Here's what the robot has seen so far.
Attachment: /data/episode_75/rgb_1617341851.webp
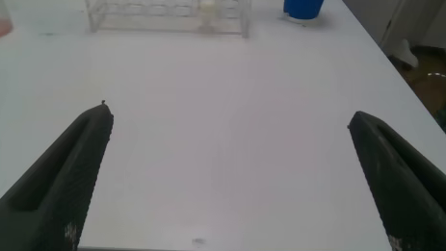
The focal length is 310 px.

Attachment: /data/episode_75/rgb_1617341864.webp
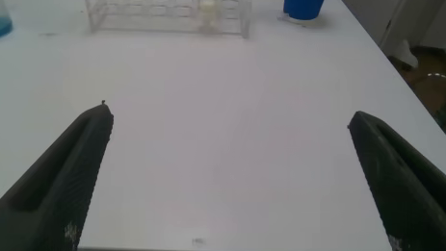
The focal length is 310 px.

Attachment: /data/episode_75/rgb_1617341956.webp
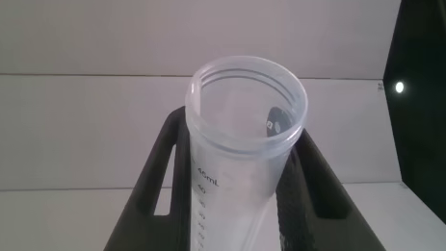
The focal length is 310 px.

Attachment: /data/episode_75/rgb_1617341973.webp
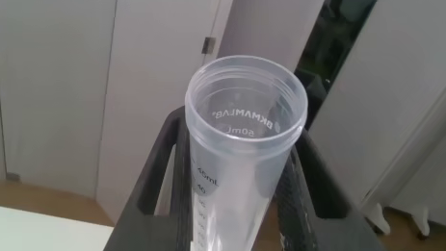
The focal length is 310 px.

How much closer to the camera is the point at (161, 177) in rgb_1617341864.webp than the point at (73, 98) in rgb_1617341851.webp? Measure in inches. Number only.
2.8
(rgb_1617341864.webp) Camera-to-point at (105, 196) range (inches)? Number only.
10.2
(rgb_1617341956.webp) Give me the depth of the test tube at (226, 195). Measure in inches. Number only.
4.1
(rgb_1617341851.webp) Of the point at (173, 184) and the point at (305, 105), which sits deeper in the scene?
point at (305, 105)
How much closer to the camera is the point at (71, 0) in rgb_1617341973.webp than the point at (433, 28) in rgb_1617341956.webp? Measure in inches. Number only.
78.1
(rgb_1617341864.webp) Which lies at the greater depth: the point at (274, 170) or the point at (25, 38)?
point at (25, 38)
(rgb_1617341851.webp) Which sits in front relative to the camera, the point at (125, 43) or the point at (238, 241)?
point at (238, 241)
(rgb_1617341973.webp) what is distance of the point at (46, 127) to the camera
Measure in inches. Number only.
46.9
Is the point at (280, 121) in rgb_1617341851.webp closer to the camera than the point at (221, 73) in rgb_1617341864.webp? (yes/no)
Yes.
